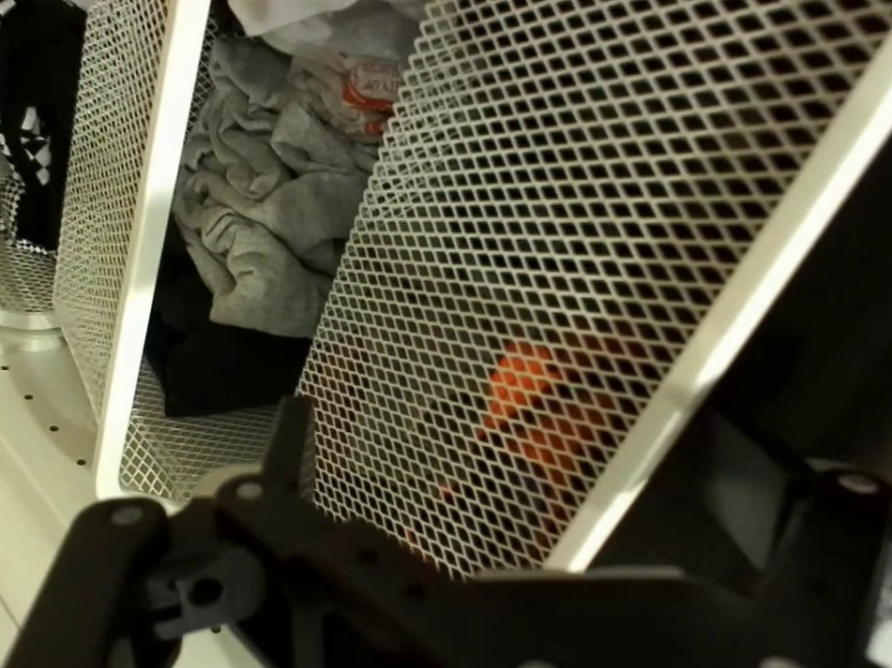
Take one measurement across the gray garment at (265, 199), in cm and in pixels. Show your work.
Physical span: about 12.6 cm
Opposite edges: (231, 324), (296, 93)
Span in the image = sqrt((296 - 231)^2 + (324 - 93)^2) = 240 px
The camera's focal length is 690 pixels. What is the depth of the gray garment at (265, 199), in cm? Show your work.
Depth = focal length * physical span / span in the image = 690 * 12.6 / 240 = 36.2 cm
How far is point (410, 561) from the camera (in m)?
0.090
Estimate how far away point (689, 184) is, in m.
0.148
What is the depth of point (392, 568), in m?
0.089
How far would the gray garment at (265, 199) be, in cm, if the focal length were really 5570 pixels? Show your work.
Depth = focal length * physical span / span in the image = 5570 * 12.6 / 240 = 292.4 cm
